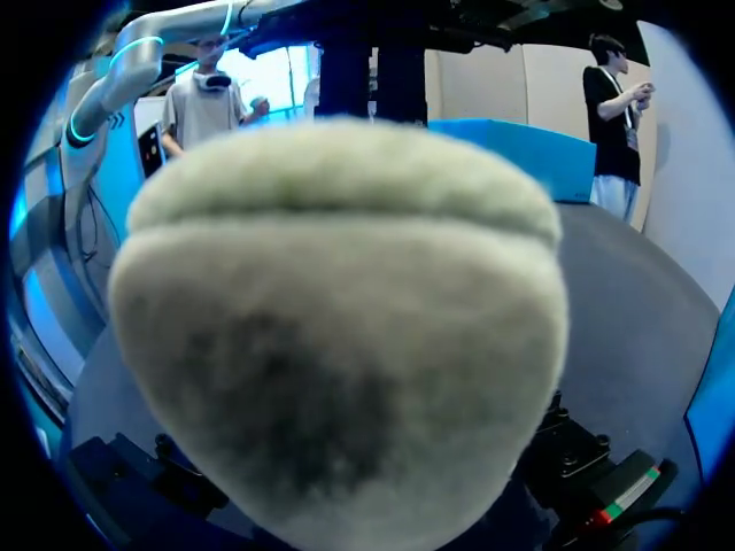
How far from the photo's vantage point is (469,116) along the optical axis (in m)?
1.63

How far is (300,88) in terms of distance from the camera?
50.69 inches

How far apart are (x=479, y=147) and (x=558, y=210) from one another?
0.18 m

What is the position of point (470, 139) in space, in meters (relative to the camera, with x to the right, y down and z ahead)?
(0.156, -0.258, 0.363)

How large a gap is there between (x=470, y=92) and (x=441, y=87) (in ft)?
0.83

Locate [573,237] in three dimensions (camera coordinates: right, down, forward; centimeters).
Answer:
(25.9, -6.2, 25.2)

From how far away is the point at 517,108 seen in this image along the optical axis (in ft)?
4.96

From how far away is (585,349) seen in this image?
0.399 feet

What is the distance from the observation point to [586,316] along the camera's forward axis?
0.474 feet

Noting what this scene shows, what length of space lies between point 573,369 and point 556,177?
40.2 centimetres

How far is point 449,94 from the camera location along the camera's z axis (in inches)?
60.51

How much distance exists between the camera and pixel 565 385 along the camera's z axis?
10.6 centimetres

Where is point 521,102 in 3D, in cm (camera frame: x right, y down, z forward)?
(125.1, -163.0, 146.9)

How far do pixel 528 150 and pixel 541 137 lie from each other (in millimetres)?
42

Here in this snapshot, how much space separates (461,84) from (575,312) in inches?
87.23

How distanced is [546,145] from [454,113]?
181.0 cm

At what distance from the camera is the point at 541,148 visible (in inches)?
12.22

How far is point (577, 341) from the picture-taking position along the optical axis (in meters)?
0.13
